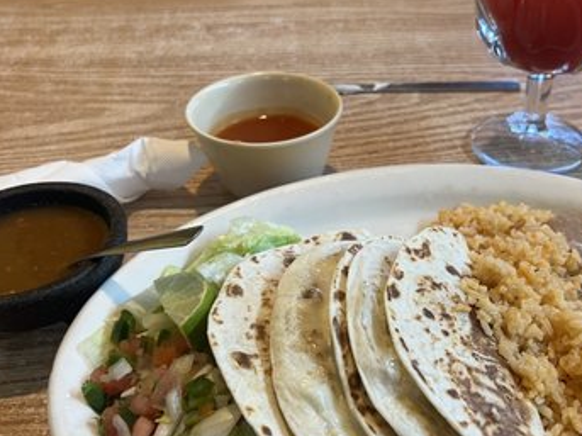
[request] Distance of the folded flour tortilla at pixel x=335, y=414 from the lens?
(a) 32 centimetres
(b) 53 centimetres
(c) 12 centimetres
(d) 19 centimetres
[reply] (b) 53 centimetres
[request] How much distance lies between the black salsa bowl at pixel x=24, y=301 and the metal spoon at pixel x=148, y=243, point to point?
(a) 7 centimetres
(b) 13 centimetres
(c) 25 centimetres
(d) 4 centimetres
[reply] (a) 7 centimetres
